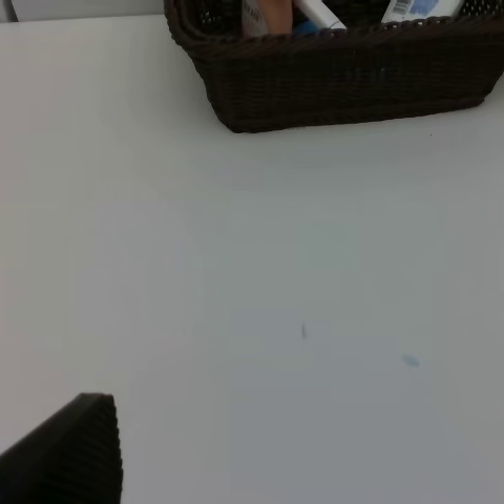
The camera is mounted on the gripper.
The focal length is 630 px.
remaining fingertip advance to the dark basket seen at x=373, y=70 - 37.5 centimeters.
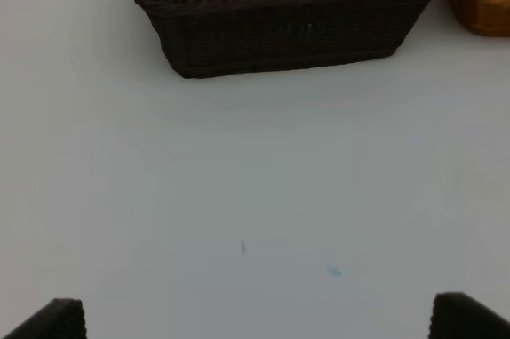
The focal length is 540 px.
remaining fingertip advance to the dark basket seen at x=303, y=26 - 37.5 centimeters.
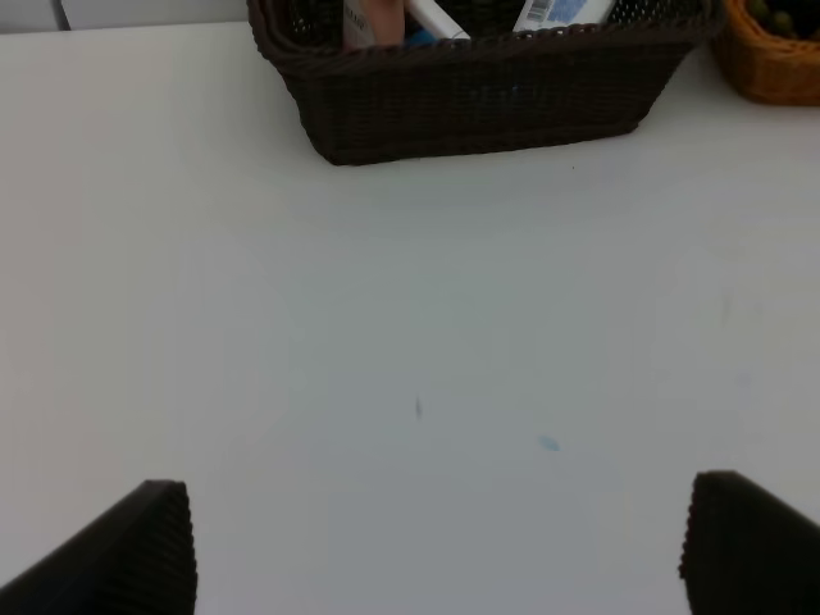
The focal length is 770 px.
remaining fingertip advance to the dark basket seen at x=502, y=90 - 38.0 centimeters.
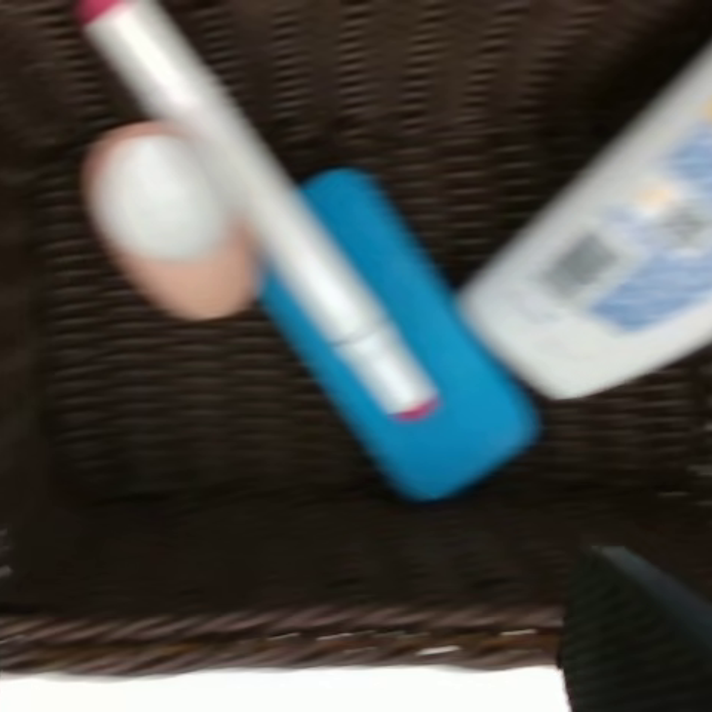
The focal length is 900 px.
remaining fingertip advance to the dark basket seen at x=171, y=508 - 14.7 centimeters.
